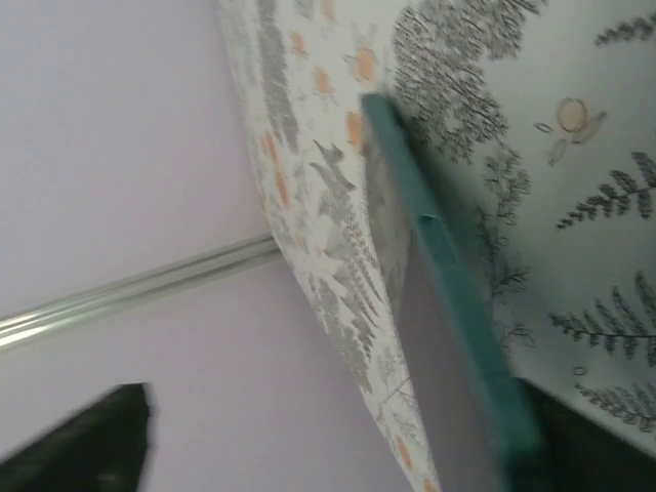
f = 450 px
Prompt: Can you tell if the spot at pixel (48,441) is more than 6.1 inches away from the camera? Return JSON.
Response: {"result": false}

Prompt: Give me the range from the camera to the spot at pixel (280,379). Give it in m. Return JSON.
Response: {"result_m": 0.469}

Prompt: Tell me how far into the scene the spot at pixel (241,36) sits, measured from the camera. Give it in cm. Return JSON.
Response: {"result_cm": 39.0}

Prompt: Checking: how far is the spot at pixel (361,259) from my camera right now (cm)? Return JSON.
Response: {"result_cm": 26.8}

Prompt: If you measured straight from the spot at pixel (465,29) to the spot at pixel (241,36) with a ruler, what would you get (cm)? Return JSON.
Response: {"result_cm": 32.0}

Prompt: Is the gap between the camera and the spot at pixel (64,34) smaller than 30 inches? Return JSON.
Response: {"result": true}

